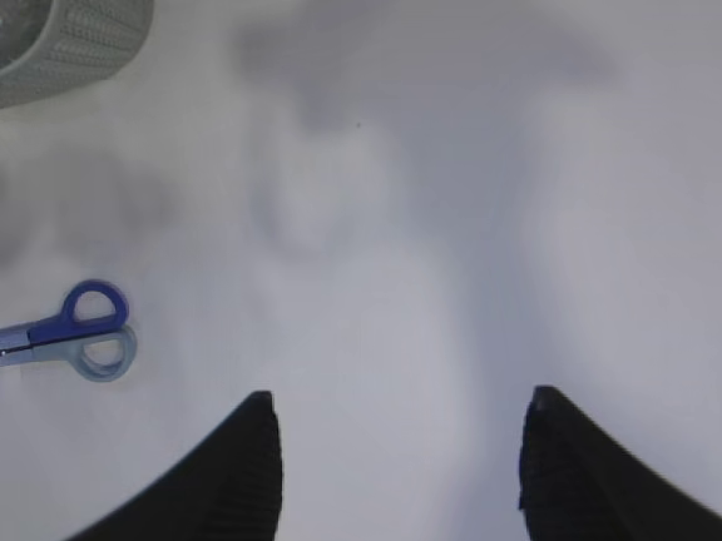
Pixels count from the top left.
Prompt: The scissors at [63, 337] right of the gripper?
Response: No

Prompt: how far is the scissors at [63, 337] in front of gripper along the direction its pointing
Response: The axial distance from the jaws to the scissors at [63, 337] is 18.6 cm.

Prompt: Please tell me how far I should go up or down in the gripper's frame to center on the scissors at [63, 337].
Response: The up/down move of the end effector in its own frame that lines it up with the scissors at [63, 337] is 8.9 cm down.

